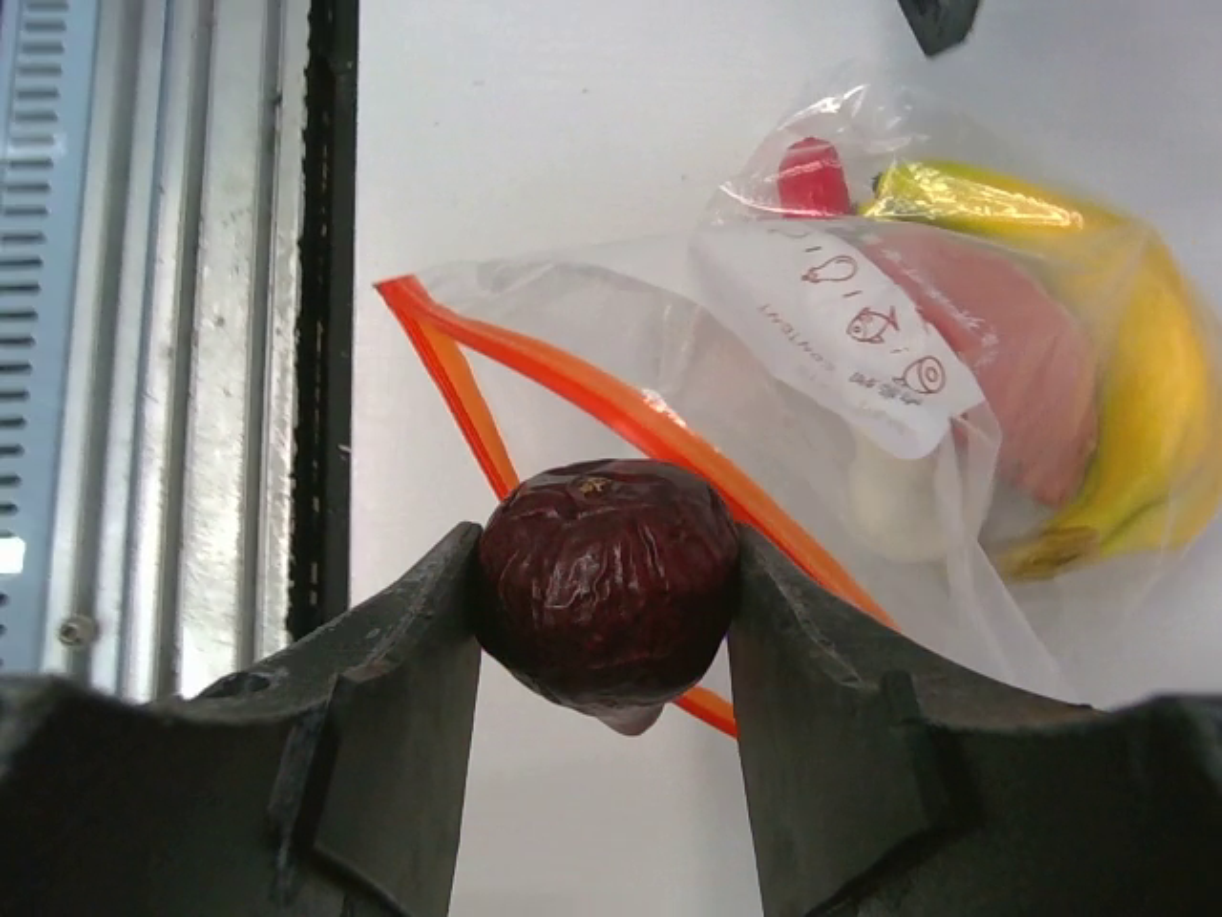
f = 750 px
Input: Which way would a fan aimed from the banana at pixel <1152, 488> at the orange zip strip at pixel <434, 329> push the air, left or right as seen by the camera?
Output: Left
Input: Dragging a cursor across the photo from the left edge to the right edge, which would it pass first, the orange zip strip or the banana?
Output: The orange zip strip
Input: Which way, right or left, should you tell someone standing in front of the camera and facing it to turn so the bag at pixel <930, 363> is straight ahead?
Output: Left
